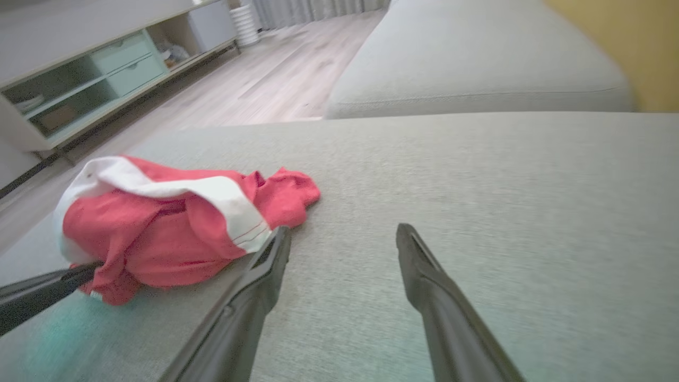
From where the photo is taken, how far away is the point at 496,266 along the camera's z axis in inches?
6.86

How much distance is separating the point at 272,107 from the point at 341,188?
4.643 ft

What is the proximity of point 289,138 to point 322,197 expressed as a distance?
0.515 ft

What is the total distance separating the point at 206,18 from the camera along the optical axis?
226.9cm

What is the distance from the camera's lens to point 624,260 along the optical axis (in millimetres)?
159

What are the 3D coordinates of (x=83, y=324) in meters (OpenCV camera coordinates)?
(-0.230, 0.100, 0.224)

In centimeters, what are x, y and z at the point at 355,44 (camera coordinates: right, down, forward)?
(12.6, -135.4, 208.6)

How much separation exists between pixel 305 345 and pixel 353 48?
2298mm

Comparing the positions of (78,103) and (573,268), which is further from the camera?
(78,103)

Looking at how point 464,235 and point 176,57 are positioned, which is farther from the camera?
point 176,57

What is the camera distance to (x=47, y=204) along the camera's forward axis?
1276 mm

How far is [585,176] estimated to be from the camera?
213 mm

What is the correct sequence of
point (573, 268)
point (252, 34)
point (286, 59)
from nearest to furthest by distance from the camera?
point (573, 268) < point (286, 59) < point (252, 34)

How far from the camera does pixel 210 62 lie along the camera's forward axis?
271.3cm

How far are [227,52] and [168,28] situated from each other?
741 mm

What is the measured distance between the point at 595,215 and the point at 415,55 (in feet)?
1.633

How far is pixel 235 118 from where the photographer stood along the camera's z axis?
1.507 m

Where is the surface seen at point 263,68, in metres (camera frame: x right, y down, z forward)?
(-0.628, -1.182, 2.134)

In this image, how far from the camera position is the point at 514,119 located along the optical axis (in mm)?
300

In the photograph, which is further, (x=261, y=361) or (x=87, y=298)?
(x=87, y=298)

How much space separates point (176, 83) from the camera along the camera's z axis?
238.6 centimetres

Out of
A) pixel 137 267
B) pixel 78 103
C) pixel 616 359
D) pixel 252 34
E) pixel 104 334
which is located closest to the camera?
pixel 616 359

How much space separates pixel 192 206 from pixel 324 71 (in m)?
1.845
